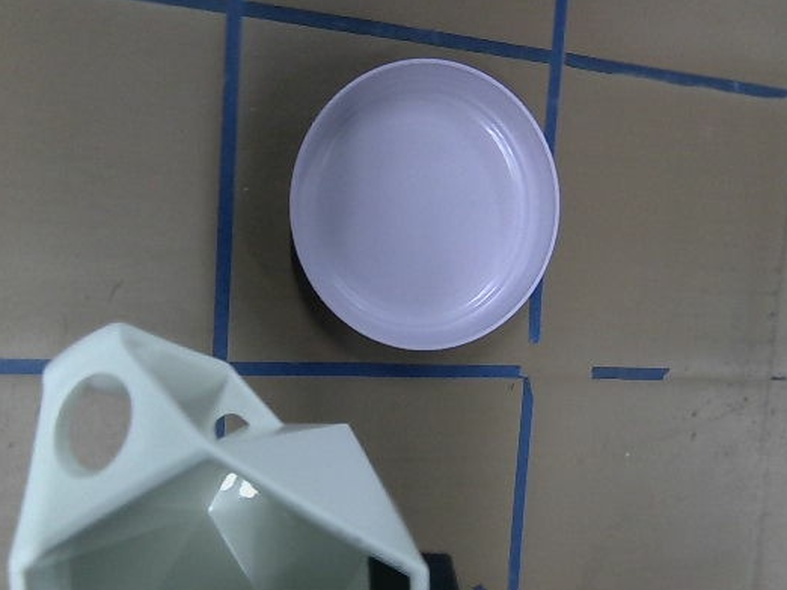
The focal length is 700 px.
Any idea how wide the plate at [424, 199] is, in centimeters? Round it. 20
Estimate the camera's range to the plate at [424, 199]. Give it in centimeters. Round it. 50
